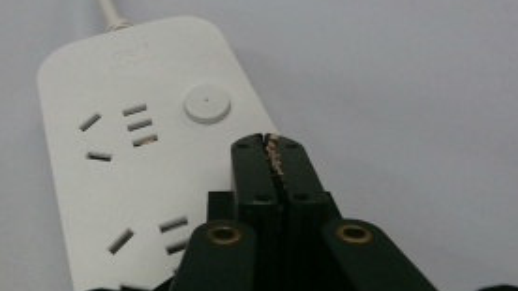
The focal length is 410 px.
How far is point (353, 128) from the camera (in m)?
0.165
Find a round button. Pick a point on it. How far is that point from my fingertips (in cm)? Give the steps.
Where the fingertips would meet: pixel (262, 183), depth ≈ 11.2 cm
Round button: pixel (205, 104), depth ≈ 12.9 cm
Forward = object depth − fingertip depth = 12.9 − 11.2 = 1.7 cm
Right of the fingertips ≈ -1.7 cm
Down from the fingertips ≈ -2.4 cm
Straight-line distance = √(forward² + right² + down²) = √(1.7² + (-1.7)² + (-2.4)²) = 3.4 cm
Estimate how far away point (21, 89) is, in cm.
17.9
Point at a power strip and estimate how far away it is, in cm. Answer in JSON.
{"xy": [124, 160], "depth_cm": 11.9}
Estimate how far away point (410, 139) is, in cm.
16.1
